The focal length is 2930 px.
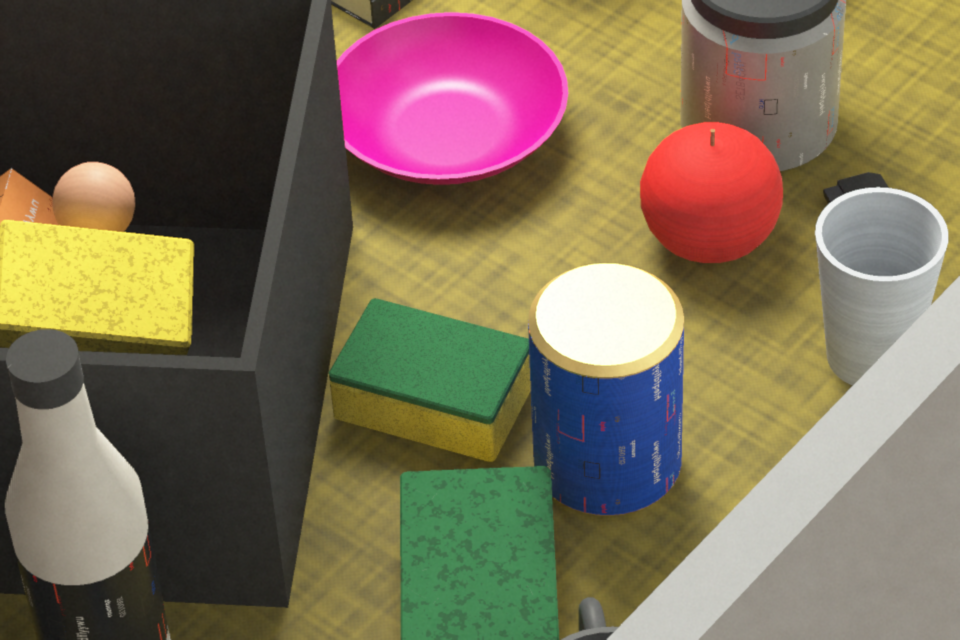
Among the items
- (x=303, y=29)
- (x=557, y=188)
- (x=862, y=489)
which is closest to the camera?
(x=862, y=489)

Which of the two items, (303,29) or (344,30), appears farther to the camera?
(344,30)

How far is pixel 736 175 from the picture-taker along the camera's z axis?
151.6 cm

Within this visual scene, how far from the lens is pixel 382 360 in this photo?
4.843 feet

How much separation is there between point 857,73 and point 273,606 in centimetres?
48.6

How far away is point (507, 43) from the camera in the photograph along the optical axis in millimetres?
1655

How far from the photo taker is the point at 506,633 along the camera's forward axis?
4.457 feet

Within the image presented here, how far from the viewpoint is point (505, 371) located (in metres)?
1.47

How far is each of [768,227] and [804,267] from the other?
0.125 feet

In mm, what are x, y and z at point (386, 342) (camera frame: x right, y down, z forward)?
(-47, 11, 1484)

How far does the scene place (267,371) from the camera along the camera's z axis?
1326 millimetres

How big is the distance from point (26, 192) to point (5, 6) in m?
0.10

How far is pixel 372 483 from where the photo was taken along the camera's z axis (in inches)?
57.76

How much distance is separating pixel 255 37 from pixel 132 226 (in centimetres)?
16.0

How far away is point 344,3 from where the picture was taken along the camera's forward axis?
1713 millimetres

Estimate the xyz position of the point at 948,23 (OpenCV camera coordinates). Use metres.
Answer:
(0.270, -0.171, 1.687)

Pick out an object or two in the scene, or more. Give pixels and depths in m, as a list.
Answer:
- can [607,387]: 1.372 m
- bowl [449,97]: 1.655 m

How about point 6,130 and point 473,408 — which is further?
point 6,130
